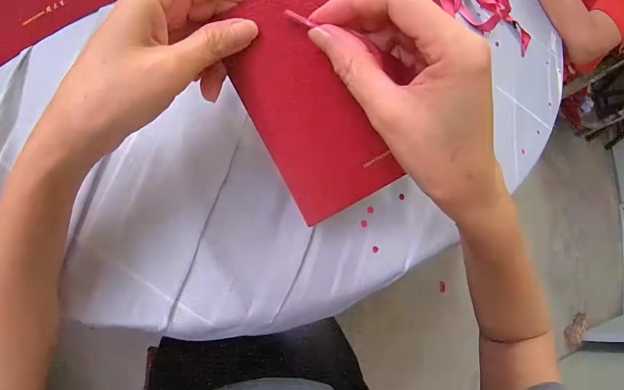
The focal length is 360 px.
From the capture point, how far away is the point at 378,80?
0.486 feet

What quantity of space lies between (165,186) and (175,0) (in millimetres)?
131

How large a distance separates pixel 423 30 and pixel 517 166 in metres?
0.287

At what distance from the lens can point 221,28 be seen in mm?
153

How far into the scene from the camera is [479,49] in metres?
0.123

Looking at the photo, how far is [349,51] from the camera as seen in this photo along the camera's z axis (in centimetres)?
14.9

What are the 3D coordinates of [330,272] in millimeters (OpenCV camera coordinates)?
(14, 56, 253)

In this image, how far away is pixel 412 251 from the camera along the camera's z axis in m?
0.279

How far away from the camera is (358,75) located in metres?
0.150

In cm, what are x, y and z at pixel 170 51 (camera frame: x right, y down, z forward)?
(-5.8, -6.0, 13.1)

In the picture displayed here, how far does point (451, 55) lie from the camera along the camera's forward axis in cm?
12.6

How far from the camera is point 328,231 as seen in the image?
0.848ft

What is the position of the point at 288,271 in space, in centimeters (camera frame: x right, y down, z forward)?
(-1.6, 5.3, 24.2)

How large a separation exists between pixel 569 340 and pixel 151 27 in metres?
2.124

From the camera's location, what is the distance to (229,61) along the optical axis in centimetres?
17.8

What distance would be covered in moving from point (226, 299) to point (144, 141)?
0.125m
